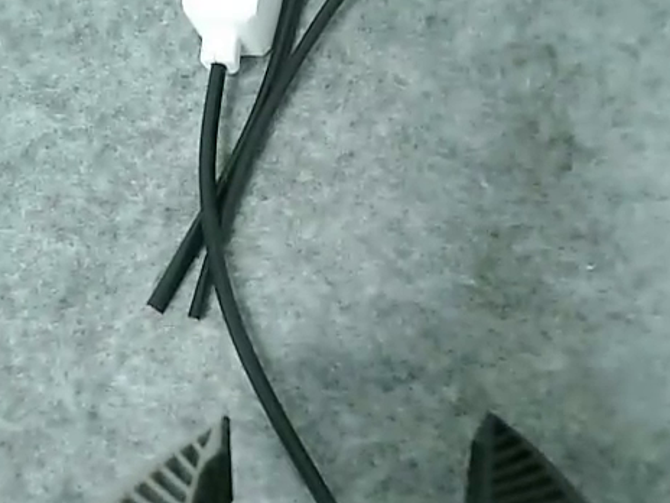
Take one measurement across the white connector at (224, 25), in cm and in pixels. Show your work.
Real size ≈ 2.3 cm
Endpoints: (192, 25), (275, 25)
Size in pixels = 275 − 192 = 83 px
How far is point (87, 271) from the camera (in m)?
0.17
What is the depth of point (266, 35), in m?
0.17
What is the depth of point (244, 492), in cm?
16.0
